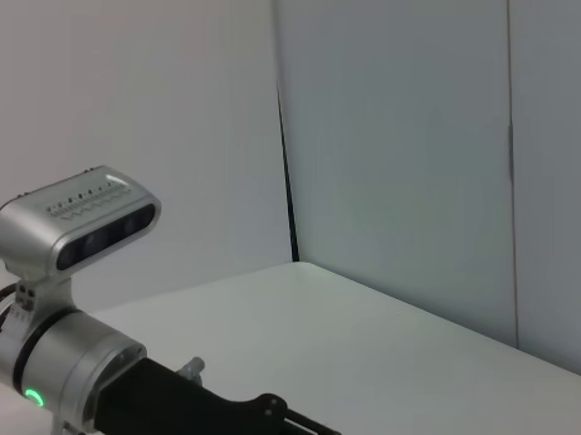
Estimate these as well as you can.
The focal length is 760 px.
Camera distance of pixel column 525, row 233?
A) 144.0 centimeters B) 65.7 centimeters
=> B) 65.7 centimeters
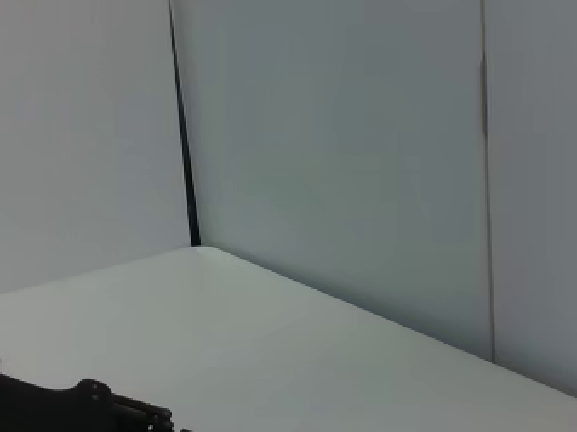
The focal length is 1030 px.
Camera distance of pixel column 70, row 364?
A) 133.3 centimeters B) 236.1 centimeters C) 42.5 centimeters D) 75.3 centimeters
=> D) 75.3 centimeters
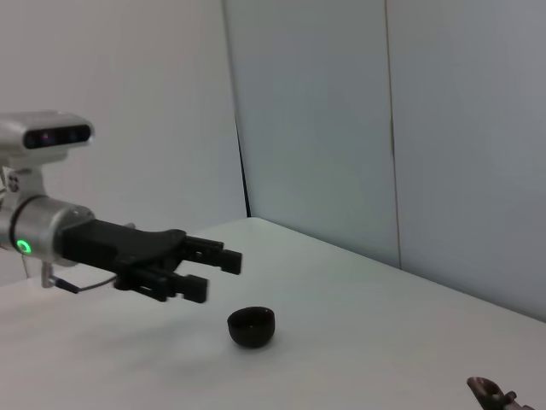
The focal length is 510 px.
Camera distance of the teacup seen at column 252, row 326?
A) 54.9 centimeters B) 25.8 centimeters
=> A) 54.9 centimeters
